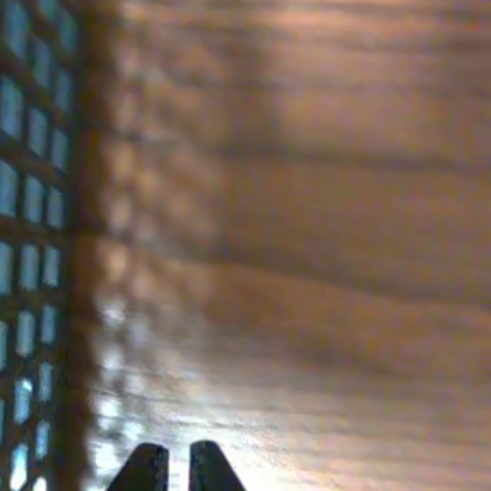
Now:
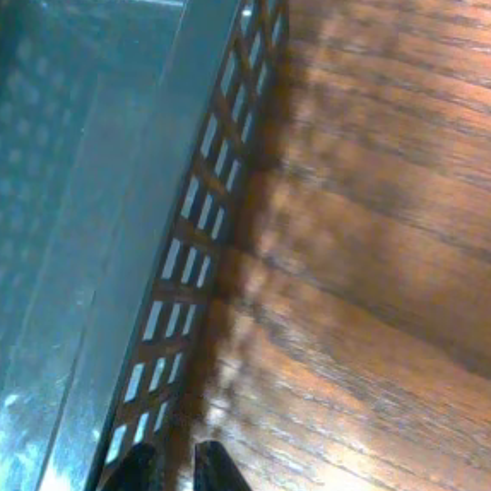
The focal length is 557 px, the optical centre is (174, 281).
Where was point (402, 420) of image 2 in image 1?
[131, 326]
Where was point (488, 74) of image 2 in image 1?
out of view
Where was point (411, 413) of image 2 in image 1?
[137, 317]
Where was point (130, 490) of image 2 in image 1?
on the gripper
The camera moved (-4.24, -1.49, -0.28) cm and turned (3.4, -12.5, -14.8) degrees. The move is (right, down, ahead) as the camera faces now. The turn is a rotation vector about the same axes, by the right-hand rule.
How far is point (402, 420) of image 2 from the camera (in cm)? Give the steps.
In image 1: (131, 326)
Lens distortion: small
With the camera's turn undone = (131, 326) rotated by (-3.4, 12.5, 14.8) degrees = (237, 363)
Parallax in x = 237 − 402 = -165 px
Pixels from centre = 237 − 174 = 63 px
Depth = (focal length × move right − pixels from centre × move ahead) / parallax = (557 × (-4.24) − 63 × (-0.28)) / (-165) = (-2361.68 − (-17.64)) / (-165) = -2344.04 / (-165) = 14.2 cm
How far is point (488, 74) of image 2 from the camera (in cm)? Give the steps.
In image 1: out of view, so can't triangulate
Estimated depth ≈ 14.1 cm
